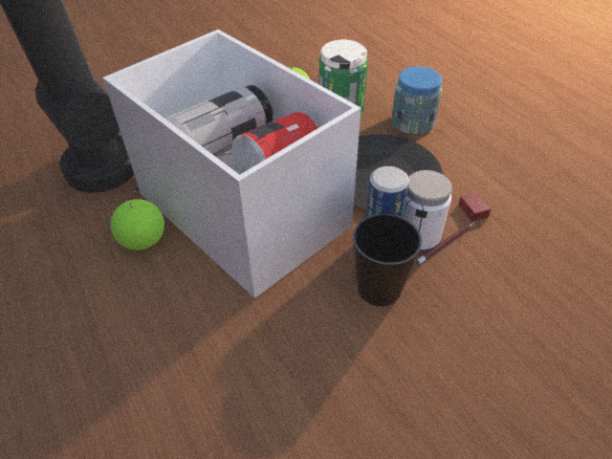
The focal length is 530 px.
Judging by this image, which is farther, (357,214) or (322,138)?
(357,214)

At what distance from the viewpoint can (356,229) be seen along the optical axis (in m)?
0.680

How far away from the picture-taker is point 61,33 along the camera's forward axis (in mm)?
724

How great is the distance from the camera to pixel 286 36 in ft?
4.134

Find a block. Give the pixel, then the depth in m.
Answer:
(474,207), 0.832 m

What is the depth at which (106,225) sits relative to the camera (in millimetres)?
840

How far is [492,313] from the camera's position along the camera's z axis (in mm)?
719

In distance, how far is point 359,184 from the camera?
0.894 meters

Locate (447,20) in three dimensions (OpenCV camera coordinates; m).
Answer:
(0.351, -0.521, 1.309)

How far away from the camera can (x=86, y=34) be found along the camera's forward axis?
50.27 inches

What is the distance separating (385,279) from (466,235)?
215 mm

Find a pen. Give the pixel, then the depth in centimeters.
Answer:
(444,243), 79.6 centimeters

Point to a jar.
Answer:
(344,70)

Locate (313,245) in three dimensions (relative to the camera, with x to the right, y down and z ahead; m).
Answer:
(0.011, 0.023, 0.777)

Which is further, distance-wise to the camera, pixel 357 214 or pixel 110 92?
pixel 357 214

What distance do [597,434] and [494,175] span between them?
1.479ft

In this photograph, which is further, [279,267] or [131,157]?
[131,157]

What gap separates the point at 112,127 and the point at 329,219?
14.89 inches

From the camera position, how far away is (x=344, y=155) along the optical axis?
0.705m

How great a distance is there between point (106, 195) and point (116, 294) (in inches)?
8.46
